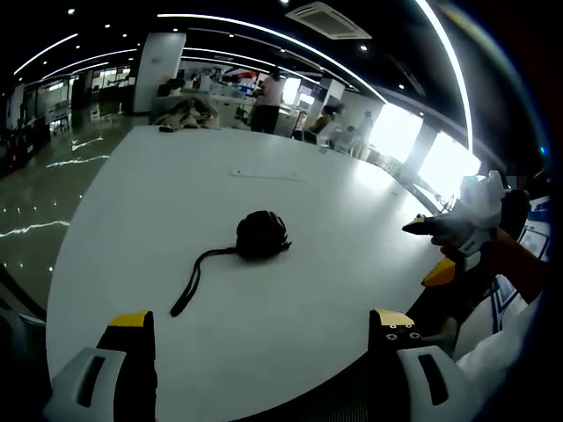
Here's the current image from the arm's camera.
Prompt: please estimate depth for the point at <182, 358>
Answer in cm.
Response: Roughly 17.9 cm.

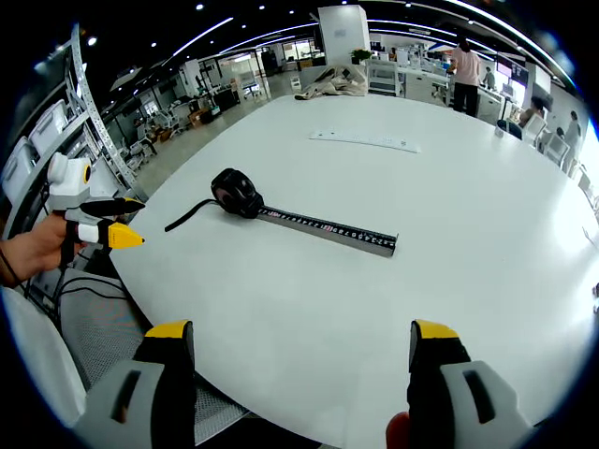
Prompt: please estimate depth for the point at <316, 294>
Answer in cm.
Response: Roughly 24.5 cm.

